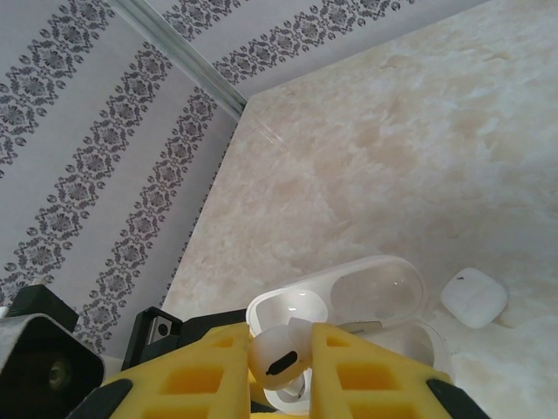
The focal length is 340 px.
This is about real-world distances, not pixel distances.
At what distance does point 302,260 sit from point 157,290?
1.218ft

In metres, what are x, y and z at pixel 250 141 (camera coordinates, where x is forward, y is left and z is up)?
(0.704, 0.058, 0.146)

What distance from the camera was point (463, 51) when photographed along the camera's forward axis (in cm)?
45.3

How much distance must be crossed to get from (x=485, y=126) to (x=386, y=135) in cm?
12.3

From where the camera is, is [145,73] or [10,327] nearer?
[10,327]

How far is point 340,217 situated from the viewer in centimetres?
45.5

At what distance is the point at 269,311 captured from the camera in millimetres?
119

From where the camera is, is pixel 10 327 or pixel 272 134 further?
pixel 272 134

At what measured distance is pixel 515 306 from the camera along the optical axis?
11.23 inches

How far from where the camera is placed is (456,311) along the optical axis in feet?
0.97

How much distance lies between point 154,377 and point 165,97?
2.453ft

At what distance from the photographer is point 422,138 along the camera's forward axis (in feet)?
1.41

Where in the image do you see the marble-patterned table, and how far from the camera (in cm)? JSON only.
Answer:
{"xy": [392, 148], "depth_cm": 45.2}

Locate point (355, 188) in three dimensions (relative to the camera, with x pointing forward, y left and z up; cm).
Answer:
(46.2, -10.2, 3.4)

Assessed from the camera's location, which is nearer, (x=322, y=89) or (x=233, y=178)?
(x=322, y=89)

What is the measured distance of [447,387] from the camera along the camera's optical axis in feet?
0.20

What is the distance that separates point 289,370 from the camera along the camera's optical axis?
8.6 cm

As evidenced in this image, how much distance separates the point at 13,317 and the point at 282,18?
638 mm
